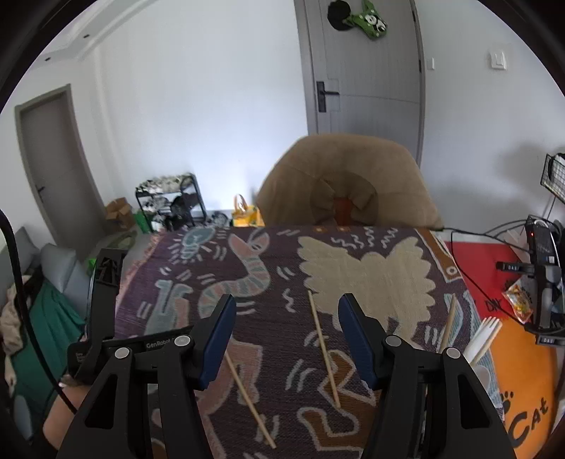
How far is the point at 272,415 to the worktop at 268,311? Approx. 16.0 cm.
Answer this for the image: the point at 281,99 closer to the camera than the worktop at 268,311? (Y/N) N.
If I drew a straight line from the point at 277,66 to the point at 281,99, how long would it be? Approx. 25.8 cm.
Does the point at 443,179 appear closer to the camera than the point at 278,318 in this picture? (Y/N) N.
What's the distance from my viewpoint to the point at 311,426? Approx. 18.3 cm.
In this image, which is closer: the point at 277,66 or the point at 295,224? The point at 295,224.
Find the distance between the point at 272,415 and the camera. Approx. 19.8 cm.
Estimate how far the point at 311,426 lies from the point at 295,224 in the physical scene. Approx. 57.0 cm.
